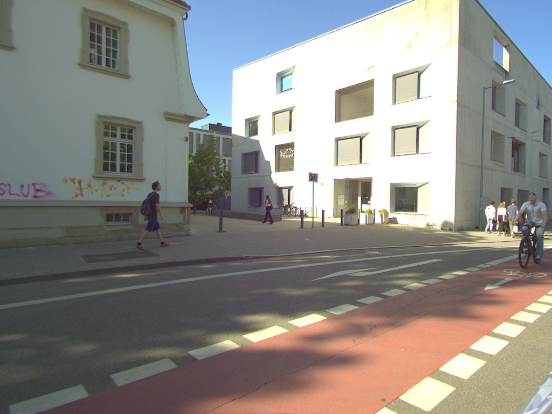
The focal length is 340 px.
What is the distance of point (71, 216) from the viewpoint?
34.3ft

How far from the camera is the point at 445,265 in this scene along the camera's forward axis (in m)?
8.36

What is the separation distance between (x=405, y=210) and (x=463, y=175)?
4993 mm

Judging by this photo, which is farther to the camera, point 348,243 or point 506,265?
point 348,243

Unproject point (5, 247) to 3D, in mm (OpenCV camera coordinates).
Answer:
(-7230, 1027, 9408)

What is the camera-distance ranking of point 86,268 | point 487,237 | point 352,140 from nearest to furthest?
point 86,268 < point 487,237 < point 352,140

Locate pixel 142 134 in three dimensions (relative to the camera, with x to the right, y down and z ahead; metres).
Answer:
(-4.52, -2.39, 11.77)

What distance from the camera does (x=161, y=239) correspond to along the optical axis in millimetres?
10310

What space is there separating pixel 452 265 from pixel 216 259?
5940 mm

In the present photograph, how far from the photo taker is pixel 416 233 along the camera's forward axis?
16.5m

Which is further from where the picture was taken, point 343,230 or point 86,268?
point 343,230

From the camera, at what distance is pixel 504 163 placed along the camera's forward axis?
2371 centimetres

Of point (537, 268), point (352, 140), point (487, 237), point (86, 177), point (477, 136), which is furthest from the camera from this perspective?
point (352, 140)

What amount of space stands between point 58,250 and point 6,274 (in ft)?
8.04

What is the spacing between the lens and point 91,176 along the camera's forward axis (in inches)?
428

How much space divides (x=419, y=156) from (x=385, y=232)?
6790mm

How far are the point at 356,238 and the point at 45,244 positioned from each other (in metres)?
10.7

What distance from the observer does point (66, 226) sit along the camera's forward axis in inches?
408

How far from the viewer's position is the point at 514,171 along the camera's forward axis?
25.2 metres

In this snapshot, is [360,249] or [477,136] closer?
[360,249]

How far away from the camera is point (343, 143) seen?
25723 mm

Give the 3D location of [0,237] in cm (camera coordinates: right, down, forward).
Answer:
(-736, 78, 944)

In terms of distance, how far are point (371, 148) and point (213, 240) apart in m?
15.3
